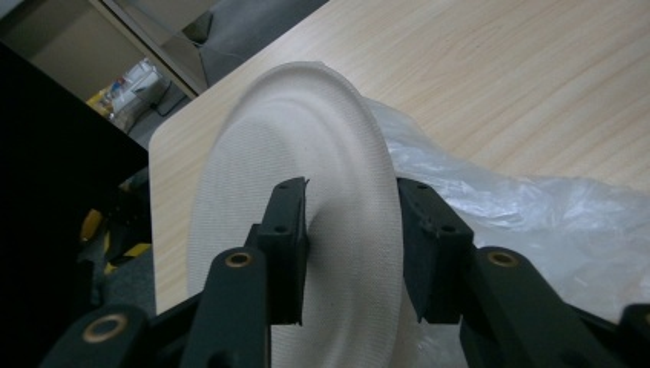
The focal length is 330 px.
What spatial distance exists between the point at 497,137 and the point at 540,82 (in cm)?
4.3

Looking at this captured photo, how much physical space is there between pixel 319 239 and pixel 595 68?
0.18 meters

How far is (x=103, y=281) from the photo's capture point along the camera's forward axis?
49.73 inches

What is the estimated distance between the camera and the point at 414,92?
0.737 ft

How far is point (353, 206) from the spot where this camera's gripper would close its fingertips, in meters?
0.02

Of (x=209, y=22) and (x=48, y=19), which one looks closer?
(x=48, y=19)

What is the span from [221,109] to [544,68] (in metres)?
0.26

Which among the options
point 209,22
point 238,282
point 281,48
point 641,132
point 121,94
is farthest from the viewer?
point 209,22

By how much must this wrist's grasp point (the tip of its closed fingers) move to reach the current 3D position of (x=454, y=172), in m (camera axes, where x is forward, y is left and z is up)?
(0.069, -0.061, 0.013)

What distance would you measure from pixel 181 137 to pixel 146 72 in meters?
1.91

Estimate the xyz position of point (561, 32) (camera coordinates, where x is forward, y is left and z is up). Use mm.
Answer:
(199, -144, 91)

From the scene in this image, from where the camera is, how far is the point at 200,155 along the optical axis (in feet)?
0.98

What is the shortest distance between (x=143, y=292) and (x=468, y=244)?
4.306 feet

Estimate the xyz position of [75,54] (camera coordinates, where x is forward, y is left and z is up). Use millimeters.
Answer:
(1282, 964, 504)

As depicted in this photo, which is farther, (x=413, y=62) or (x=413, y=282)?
(x=413, y=62)

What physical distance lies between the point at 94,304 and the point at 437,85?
140.7cm

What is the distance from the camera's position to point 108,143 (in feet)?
3.77

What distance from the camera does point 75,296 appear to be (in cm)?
112.2

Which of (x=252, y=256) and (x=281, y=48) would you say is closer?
(x=252, y=256)

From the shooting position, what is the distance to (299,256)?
80 mm

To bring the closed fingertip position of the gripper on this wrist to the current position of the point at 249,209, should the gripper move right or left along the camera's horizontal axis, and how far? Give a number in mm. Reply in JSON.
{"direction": "left", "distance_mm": 45}

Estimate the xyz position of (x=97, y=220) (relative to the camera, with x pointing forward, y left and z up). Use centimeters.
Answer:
(142.1, 97.6, -15.7)

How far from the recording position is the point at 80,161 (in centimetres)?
112.4

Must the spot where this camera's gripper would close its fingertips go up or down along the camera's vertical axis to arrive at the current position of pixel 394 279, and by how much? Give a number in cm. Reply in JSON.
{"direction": "down", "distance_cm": 1.8}

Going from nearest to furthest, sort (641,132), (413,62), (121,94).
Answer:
(641,132)
(413,62)
(121,94)

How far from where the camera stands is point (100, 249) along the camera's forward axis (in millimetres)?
1355

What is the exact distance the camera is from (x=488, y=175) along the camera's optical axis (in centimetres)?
17.5
